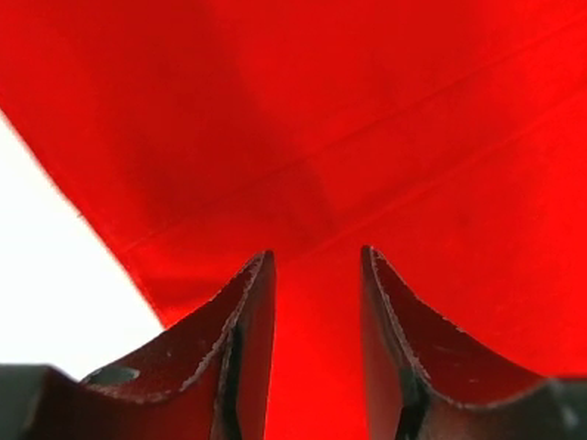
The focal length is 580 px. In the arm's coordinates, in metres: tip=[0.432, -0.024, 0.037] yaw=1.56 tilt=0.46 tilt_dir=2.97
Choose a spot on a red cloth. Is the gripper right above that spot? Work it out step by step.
Red cloth: pixel (487, 59)
Where the gripper would land: (309, 223)
Gap right in the image: about 0.048 m
Gap up in the image: about 0.047 m
Image right, in the arm's axes = (cos(yaw), sin(yaw)) = (cos(1.56), sin(1.56)) = (0.011, 1.000)
Image up, in the arm's axes = (-sin(yaw), cos(yaw)) = (-1.000, 0.011)
Move = gap right * image right + gap up * image up = 0.048 * (0.011, 1.000) + 0.047 * (-1.000, 0.011) = (-0.046, 0.049) m
Goal = tip + move = (0.432, -0.024) + (-0.046, 0.049) = (0.386, 0.025) m
Distance to move = sqrt((-0.046)^2 + 0.049^2) = 0.067 m
Lined up (within 0.02 m)? 0.067 >= 0.02, so no
